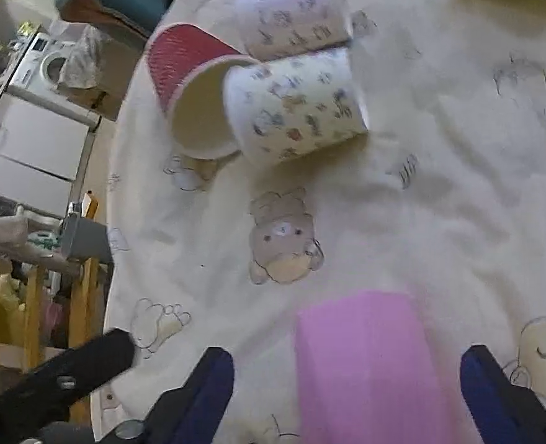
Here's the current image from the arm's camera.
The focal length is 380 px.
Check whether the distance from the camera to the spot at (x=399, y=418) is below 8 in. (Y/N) Y
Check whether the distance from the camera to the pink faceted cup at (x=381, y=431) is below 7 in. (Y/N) Y
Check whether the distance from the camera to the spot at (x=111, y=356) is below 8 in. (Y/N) Y
